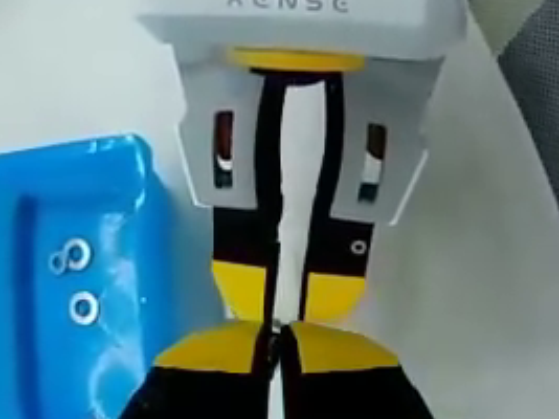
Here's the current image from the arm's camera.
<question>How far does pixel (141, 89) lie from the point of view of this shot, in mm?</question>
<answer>Depth: 284 millimetres.</answer>
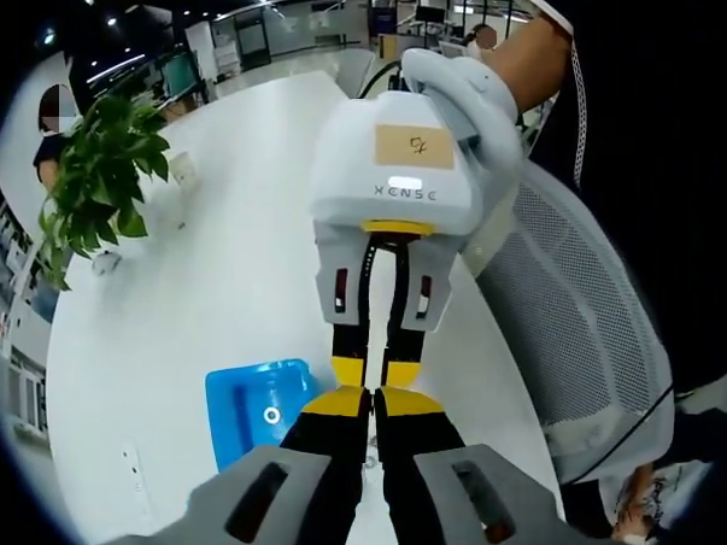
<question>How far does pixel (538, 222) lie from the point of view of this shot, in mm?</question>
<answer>Depth: 274 millimetres.</answer>
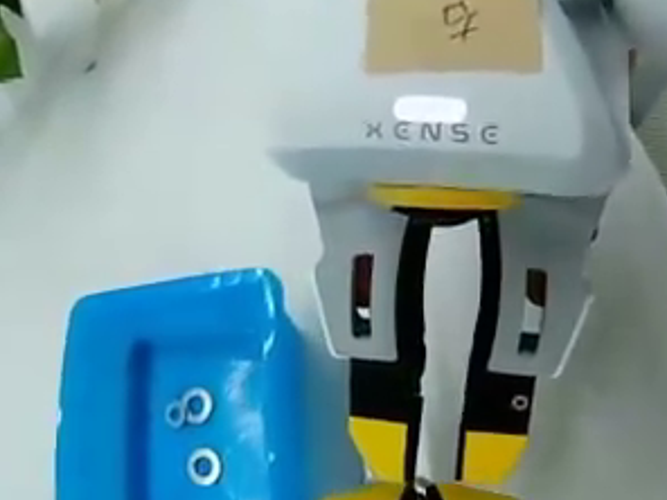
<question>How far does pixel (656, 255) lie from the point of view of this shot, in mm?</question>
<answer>Depth: 226 millimetres.</answer>
